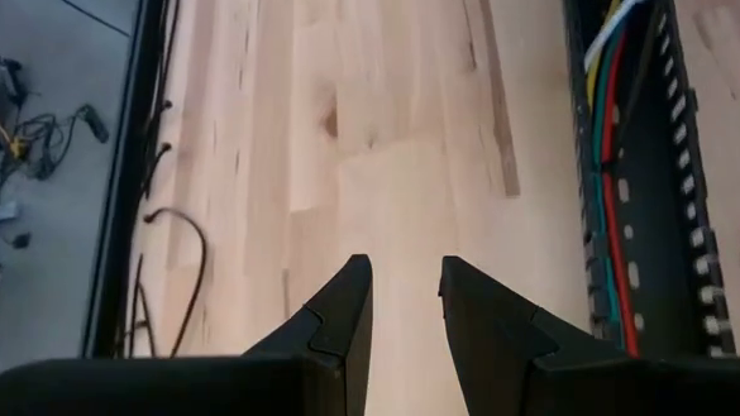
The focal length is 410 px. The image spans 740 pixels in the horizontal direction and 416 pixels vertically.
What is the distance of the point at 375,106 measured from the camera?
325 mm

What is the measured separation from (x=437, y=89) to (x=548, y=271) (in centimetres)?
15.3

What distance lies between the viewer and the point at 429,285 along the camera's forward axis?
272 millimetres

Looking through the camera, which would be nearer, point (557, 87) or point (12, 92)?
point (557, 87)

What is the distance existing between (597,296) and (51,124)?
2647mm

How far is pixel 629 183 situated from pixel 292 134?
0.824ft

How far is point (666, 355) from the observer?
0.210 metres

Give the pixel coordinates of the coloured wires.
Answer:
[607,143]

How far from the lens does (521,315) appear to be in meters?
0.071

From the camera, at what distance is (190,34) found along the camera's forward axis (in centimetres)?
44.6

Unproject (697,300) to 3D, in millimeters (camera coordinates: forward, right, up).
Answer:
(210, 172, -48)

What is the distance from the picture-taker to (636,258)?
0.227 m

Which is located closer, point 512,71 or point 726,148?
point 726,148

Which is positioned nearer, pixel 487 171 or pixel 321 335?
pixel 321 335

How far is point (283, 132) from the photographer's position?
1.168ft

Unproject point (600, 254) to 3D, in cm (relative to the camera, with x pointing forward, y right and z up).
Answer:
(22.9, 13.1, -2.7)

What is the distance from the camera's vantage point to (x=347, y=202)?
1.025 ft

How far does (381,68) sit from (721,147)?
0.758 ft
